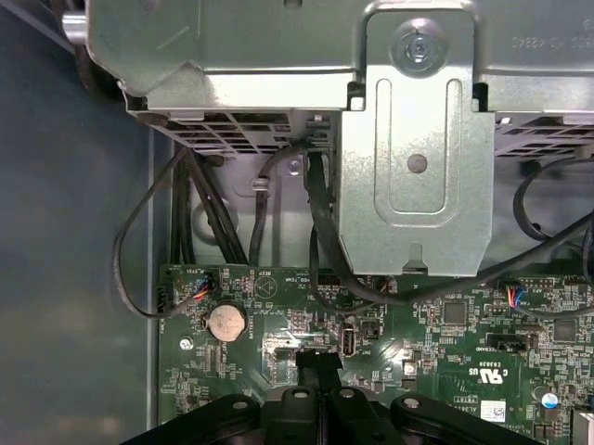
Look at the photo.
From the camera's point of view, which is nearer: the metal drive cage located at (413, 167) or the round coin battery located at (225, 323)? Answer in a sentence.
Between the round coin battery located at (225, 323) and the metal drive cage located at (413, 167), the nearer to the camera turns out to be the metal drive cage.
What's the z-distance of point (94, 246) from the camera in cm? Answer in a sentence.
The distance between the camera and point (94, 246) comes out to 15.2 cm.
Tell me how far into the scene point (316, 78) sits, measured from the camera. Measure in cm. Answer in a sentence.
Measured from the camera, point (316, 78) is 12.0 cm away.
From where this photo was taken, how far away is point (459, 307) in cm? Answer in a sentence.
Point (459, 307) sits 19.9 cm from the camera.
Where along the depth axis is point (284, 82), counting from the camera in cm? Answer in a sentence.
Point (284, 82) is at a depth of 12.1 cm.
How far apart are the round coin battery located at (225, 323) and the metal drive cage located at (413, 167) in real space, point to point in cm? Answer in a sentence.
Taking depth into account, the round coin battery located at (225, 323) and the metal drive cage located at (413, 167) are 13.3 cm apart.
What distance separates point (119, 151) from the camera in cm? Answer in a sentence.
Point (119, 151) sits 16.9 cm from the camera.
